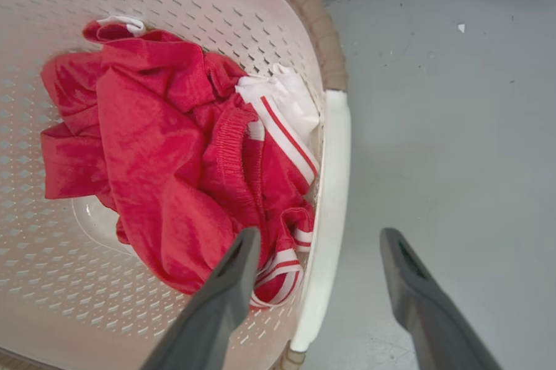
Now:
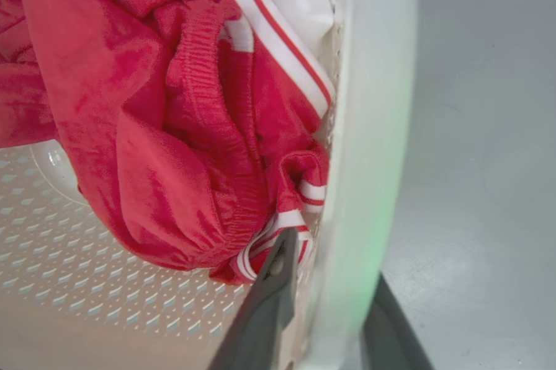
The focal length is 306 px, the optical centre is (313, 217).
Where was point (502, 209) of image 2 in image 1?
[453, 253]
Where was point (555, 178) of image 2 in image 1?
[490, 227]
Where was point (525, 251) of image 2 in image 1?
[476, 287]
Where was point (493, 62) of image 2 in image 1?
[433, 143]
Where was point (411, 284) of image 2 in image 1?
[386, 319]
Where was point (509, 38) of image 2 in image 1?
[443, 127]
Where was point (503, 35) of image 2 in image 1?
[439, 125]
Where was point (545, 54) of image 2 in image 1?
[470, 138]
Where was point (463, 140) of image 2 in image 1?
[417, 199]
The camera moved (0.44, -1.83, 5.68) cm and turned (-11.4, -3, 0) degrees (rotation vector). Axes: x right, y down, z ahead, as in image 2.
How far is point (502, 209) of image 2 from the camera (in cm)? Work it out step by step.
Same point in image 1: (453, 253)
Lens distortion: small
Without the rotation = (453, 253) rotated by (11.4, 3, 0) degrees = (472, 192)
Disparity in x = 472 - 502 = -30 px
Pixels from centre = 472 - 313 = 159 px
Depth = (focal length * move right - pixels from centre * move ahead) / disparity = (306 * 0.44 - 159 * 5.68) / (-30) = (134.64 - 903.12) / (-30) = -768.48 / (-30) = 25.6 cm
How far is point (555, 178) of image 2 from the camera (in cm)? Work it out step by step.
Same point in image 1: (490, 227)
Lens distortion: too large to triangulate
Estimated depth ≈ 23.4 cm
